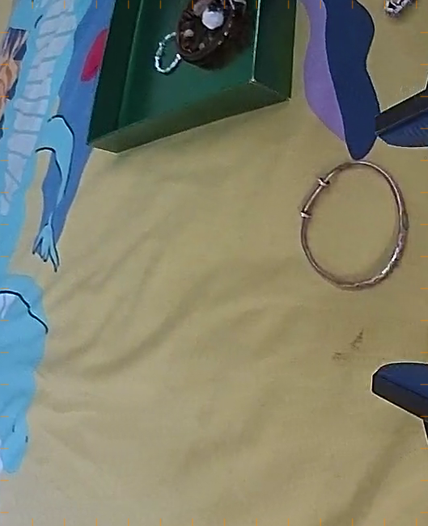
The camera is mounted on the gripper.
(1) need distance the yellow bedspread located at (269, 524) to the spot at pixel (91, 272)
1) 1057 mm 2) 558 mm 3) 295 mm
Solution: 3
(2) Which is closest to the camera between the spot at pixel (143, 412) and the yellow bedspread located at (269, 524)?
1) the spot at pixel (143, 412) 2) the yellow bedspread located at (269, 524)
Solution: 2
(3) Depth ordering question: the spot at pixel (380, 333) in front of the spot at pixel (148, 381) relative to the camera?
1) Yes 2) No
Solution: 1
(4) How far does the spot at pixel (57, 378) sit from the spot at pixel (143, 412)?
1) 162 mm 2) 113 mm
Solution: 1
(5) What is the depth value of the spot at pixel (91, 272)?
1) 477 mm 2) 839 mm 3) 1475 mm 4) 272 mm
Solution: 1
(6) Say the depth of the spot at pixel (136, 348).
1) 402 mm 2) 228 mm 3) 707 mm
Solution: 1
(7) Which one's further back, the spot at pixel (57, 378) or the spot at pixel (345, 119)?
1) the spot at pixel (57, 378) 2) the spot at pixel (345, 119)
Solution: 1
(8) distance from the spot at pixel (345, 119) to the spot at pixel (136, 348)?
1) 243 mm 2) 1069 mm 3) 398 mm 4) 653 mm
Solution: 1
